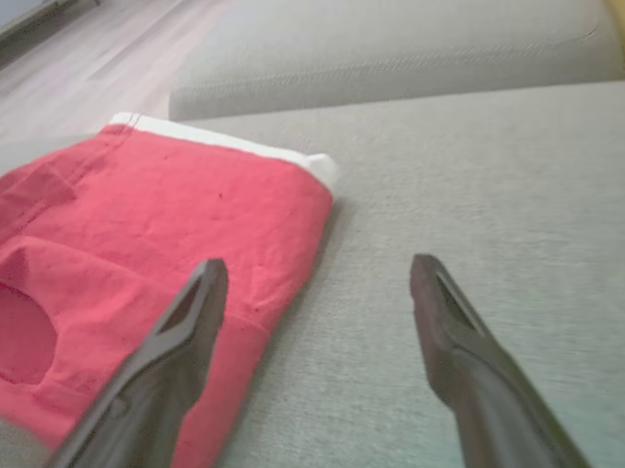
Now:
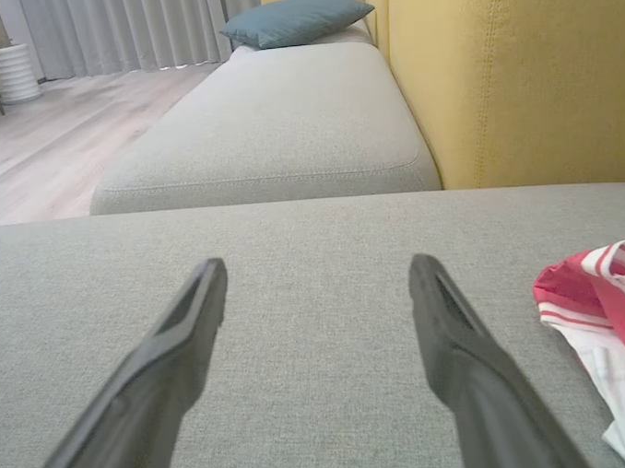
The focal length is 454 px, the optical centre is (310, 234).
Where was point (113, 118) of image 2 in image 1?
[203, 0]
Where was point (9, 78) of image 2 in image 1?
out of view
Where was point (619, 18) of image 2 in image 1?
out of view
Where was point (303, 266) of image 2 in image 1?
[446, 218]
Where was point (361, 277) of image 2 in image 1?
[552, 246]
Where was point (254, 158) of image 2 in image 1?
[360, 39]
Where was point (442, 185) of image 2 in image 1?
out of view
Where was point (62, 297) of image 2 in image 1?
hidden
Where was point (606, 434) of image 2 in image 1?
out of view
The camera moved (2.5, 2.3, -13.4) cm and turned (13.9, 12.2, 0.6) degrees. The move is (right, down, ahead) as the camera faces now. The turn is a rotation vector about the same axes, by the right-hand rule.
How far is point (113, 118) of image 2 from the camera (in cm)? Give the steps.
Same point in image 1: (203, 0)
Lens distortion: small
With the camera's turn undone = (203, 0) rotated by (-13.9, -12.2, -0.6) degrees = (107, 116)
Shift in x = 107 − 113 = -6 px, too small to triangulate
Depth ≈ 248.1 cm
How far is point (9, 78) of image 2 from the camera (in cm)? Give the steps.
Same point in image 1: out of view, so can't triangulate
Depth ≈ 305.1 cm
